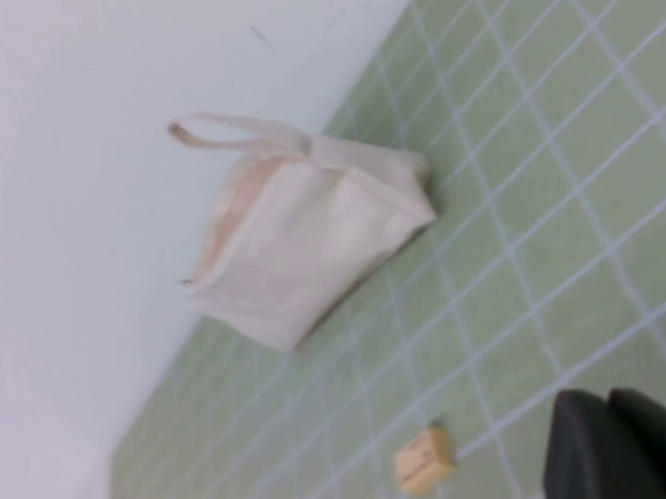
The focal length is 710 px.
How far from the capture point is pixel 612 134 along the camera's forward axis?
34.2 centimetres

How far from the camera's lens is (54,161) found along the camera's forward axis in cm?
62.2

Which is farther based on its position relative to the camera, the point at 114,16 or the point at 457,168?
the point at 114,16

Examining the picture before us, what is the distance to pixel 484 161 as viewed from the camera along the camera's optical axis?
16.52 inches

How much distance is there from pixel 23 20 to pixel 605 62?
1.361 feet

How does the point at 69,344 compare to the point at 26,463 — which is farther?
the point at 26,463

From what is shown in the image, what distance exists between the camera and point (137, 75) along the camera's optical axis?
0.578 metres

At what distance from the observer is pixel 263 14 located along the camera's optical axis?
55.8 cm

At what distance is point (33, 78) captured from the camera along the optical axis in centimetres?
56.7

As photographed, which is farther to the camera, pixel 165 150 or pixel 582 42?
pixel 165 150

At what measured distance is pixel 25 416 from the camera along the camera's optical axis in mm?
864

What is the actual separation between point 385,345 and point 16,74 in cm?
36.5

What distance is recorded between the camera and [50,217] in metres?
0.664

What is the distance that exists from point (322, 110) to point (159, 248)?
0.729 ft

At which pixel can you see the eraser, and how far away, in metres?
[422,461], 0.381 metres

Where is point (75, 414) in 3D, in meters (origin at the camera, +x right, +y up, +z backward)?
(-0.319, -0.205, -0.876)

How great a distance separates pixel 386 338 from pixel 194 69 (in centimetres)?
28.3

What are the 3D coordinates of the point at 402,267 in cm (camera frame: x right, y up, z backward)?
(4.5, -1.2, -46.0)
